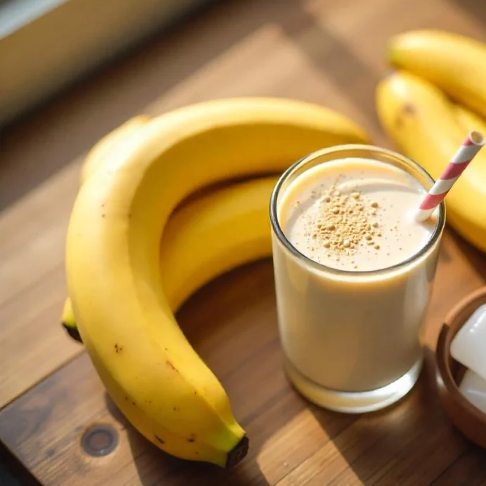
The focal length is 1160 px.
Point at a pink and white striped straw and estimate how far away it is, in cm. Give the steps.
Position in the image: (450, 175)
Edge pixels: (417, 220), (480, 133)
Size in pixels = √((480 − 417)² + (220 − 133)²) = 107 px
True size ≈ 4.4 cm
Depth = focal length × true size ÷ size in pixels = 1160 × 4.4 ÷ 107 = 47.7 cm
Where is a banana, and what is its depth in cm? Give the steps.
Position in the image: (135, 259)
Edge pixels: (129, 420), (218, 101)
Size in pixels = √((218 − 129)² + (420 − 101)²) = 331 px
True size ≈ 14.6 cm
Depth = focal length × true size ÷ size in pixels = 1160 × 14.6 ÷ 331 = 51.2 cm
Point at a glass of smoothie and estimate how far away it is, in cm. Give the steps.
Position in the image: (352, 273)
Edge pixels: (352, 412), (354, 146)
Size in pixels = √((354 − 352)² + (412 − 146)²) = 266 px
True size ≈ 11.5 cm
Depth = focal length × true size ÷ size in pixels = 1160 × 11.5 ÷ 266 = 50.2 cm
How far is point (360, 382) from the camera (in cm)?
53.1
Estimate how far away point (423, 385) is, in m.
0.55
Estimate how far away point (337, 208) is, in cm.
50.2
